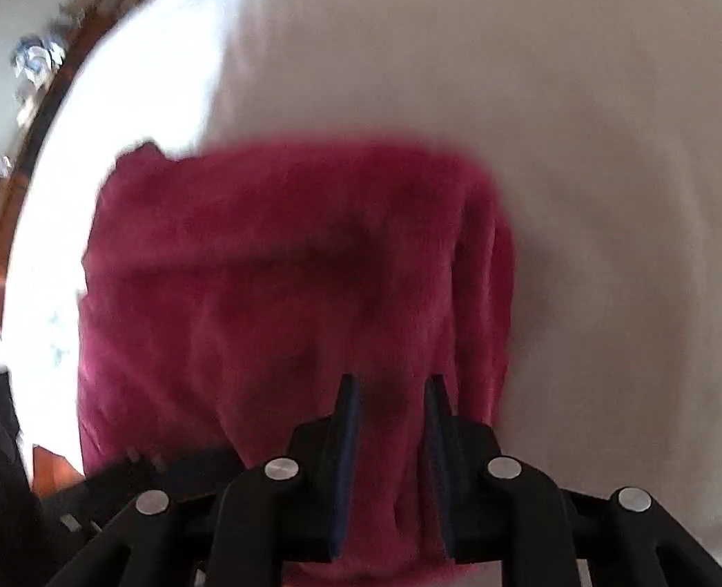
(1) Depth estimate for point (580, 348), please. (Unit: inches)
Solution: Roughly 6.5 inches.
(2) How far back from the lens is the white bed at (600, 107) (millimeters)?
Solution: The camera is 157 millimeters from the white bed at (600, 107).
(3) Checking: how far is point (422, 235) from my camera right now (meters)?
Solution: Roughly 0.163 meters from the viewpoint.
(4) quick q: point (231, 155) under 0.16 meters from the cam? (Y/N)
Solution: N.
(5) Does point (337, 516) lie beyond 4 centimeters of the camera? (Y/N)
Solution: Y.
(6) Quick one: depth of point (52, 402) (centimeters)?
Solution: Around 55.3 centimeters.
